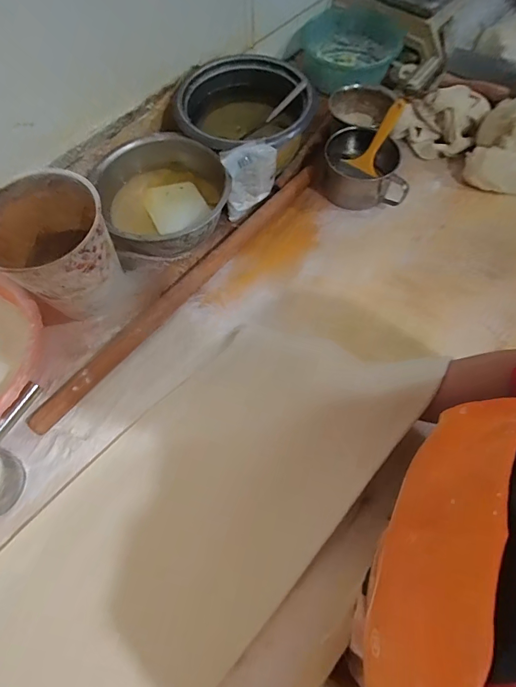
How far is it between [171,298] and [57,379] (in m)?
0.221

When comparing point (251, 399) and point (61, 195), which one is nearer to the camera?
point (251, 399)

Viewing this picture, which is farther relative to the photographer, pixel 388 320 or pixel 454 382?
pixel 388 320

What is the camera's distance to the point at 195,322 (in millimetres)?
643

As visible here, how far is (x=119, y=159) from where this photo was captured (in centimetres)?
63.1

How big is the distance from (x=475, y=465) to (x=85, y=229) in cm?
62.9

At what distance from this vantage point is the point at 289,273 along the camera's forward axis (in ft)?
2.274

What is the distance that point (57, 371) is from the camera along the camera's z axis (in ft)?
2.029

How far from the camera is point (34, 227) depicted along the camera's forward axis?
615 millimetres

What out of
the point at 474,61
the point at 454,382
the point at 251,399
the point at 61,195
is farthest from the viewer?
the point at 474,61

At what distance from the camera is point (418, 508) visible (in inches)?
11.90

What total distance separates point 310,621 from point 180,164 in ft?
2.380

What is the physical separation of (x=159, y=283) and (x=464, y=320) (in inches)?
20.46

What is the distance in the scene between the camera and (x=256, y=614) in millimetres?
488

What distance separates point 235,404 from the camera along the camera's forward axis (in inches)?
20.97

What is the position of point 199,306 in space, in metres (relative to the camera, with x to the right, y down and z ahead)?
(-0.100, -0.063, 0.660)

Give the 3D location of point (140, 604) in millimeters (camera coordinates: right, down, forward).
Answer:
(-151, 336, 500)

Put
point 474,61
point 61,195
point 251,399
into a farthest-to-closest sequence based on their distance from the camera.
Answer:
1. point 474,61
2. point 61,195
3. point 251,399

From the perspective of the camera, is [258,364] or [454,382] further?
[258,364]

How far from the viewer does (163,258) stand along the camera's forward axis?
70.0 centimetres

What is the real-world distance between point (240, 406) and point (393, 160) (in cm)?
52.6

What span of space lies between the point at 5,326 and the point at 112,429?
24.6cm

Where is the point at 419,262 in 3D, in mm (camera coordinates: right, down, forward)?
(279, -139, 670)
